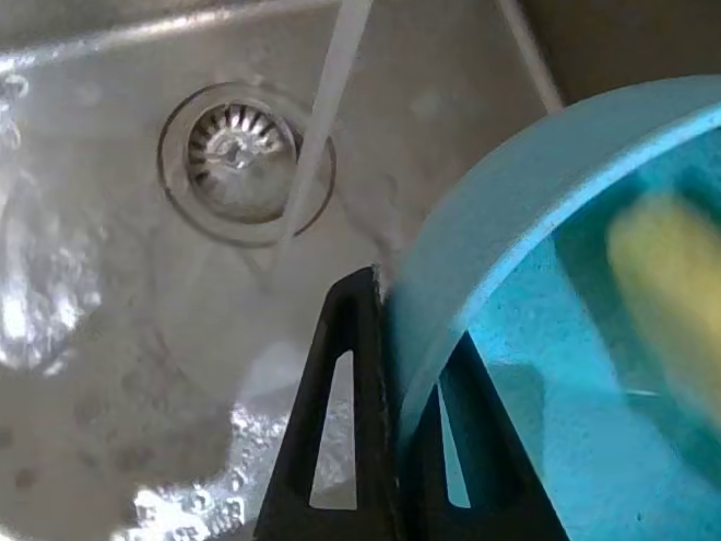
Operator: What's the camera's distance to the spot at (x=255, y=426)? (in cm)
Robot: 42.6 centimeters.
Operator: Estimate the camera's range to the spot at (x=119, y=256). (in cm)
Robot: 43.7 centimeters.
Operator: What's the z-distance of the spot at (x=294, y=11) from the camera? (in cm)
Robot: 51.3 centimeters.
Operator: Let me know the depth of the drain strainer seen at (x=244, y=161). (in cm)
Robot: 47.7 centimeters.
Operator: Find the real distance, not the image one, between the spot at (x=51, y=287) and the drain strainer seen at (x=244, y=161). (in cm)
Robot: 14.9 centimeters.
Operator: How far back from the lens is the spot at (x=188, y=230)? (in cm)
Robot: 45.4 centimeters.
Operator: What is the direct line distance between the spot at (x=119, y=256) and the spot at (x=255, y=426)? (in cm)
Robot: 13.6 centimeters.
